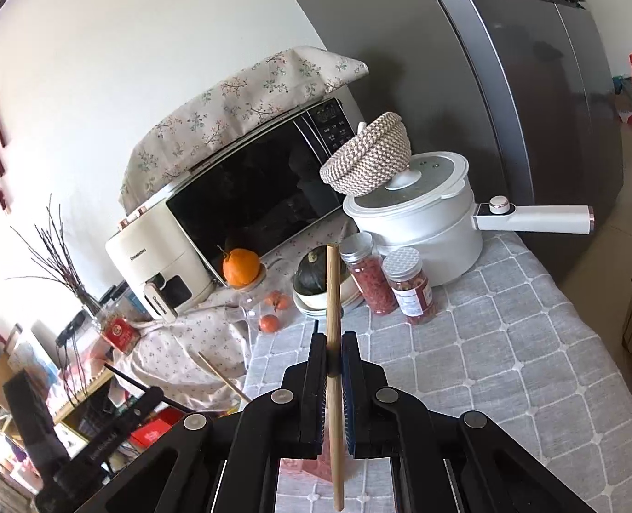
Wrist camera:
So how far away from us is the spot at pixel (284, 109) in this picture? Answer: 53.2 cm.
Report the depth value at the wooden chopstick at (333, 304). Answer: 12.8 cm.
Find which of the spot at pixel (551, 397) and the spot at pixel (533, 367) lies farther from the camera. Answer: The spot at pixel (533, 367).
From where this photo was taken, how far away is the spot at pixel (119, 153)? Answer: 73.2 cm.
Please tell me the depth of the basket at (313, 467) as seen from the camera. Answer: 25.1 cm.
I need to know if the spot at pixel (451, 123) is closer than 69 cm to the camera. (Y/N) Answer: Y.
